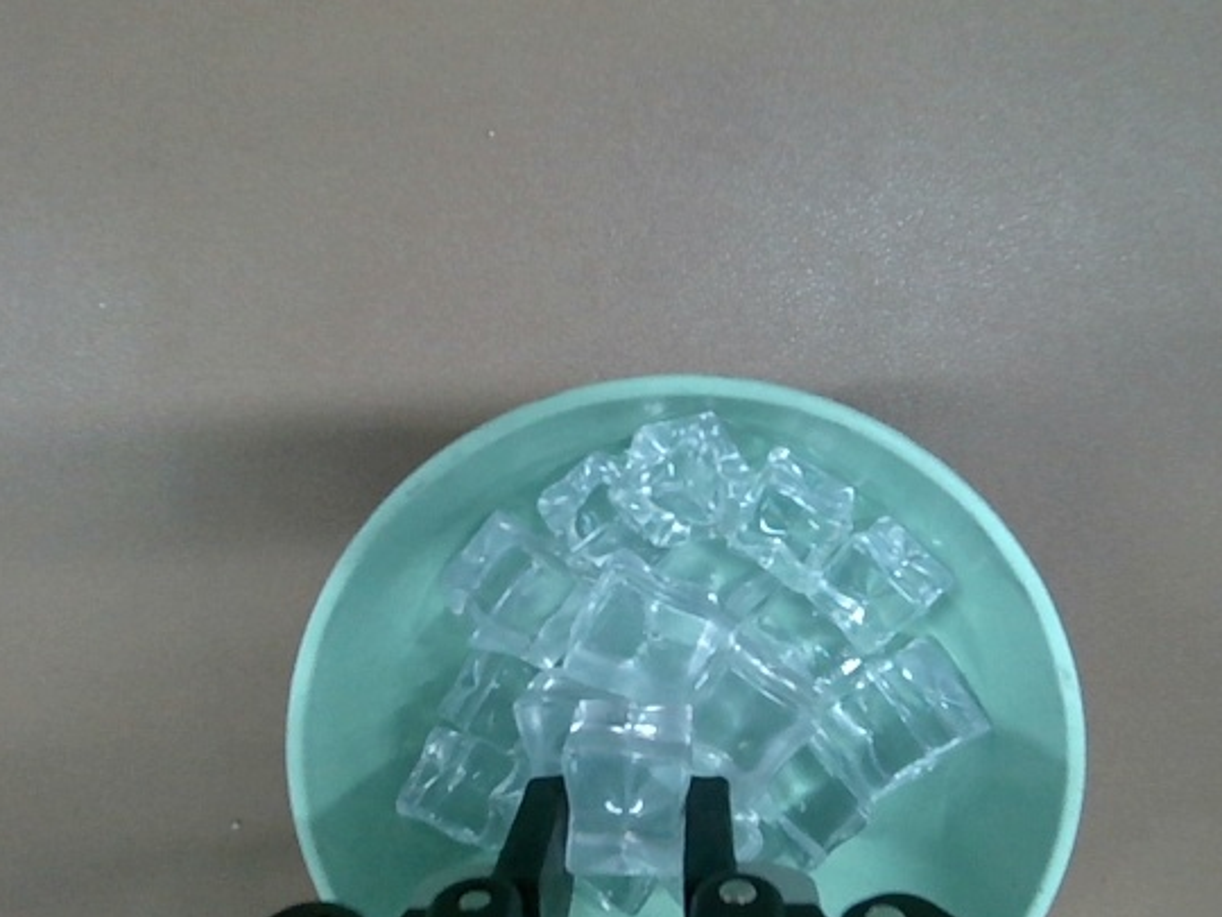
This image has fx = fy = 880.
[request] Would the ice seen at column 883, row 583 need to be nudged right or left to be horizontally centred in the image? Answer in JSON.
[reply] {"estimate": "left"}
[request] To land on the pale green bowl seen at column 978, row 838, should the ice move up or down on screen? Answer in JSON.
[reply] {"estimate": "down"}
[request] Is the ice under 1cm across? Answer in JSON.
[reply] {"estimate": false}
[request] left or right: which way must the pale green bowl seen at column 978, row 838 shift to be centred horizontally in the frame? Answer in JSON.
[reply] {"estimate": "left"}
